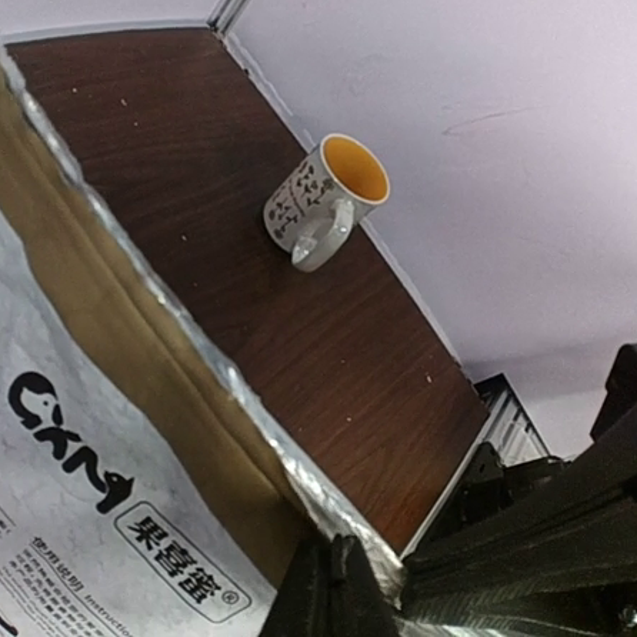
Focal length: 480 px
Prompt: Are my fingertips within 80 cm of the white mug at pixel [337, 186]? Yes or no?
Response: yes

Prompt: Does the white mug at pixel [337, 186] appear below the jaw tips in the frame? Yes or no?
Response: no

